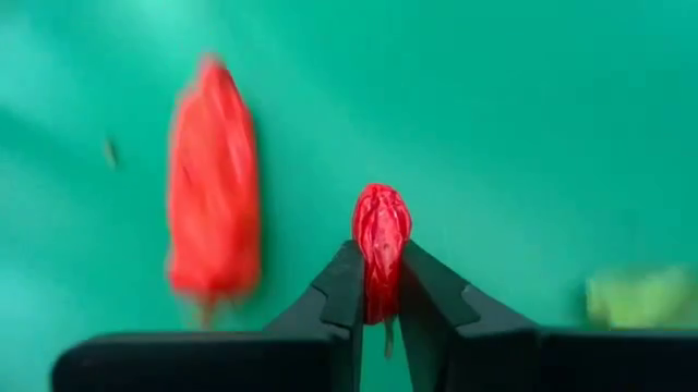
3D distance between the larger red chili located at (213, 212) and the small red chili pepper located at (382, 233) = 10.4 centimeters
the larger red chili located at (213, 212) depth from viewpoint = 16.9 centimeters
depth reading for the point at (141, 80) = 24.8 centimeters
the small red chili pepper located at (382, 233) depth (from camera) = 9.6 centimeters
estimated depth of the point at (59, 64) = 27.5 centimeters
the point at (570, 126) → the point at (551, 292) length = 7.8 centimeters
